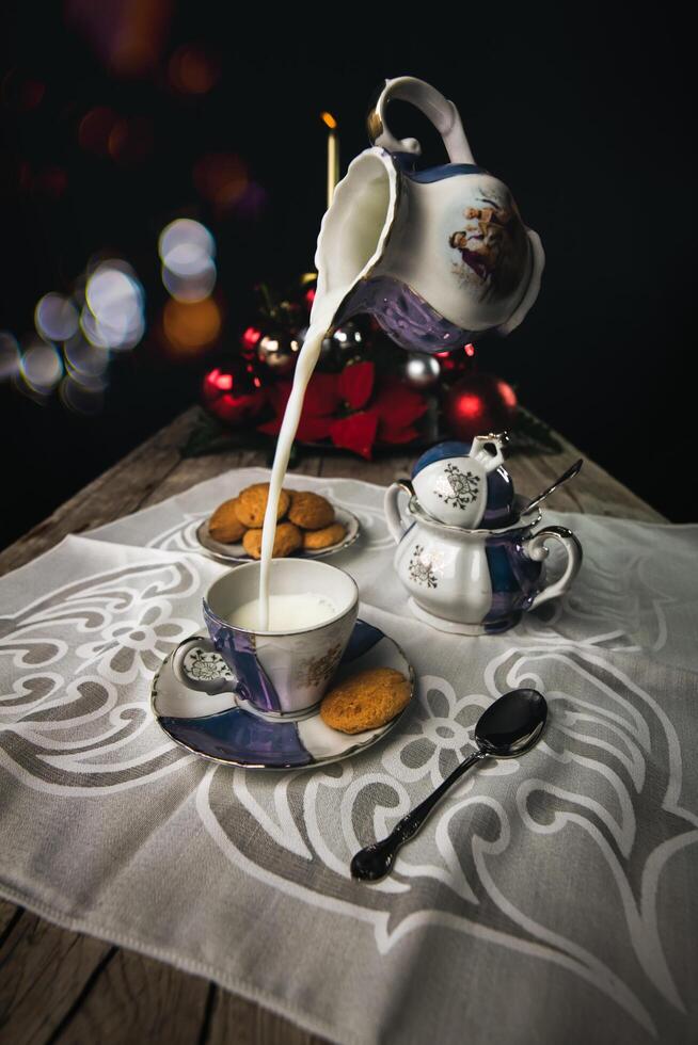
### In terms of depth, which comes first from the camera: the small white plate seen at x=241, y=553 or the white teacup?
The closer one is the white teacup.

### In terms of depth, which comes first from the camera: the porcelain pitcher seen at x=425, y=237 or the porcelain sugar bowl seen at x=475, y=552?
The closer one is the porcelain pitcher.

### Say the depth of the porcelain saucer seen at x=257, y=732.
16.2 inches from the camera.

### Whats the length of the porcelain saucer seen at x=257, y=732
Best guess, 5.2 inches.

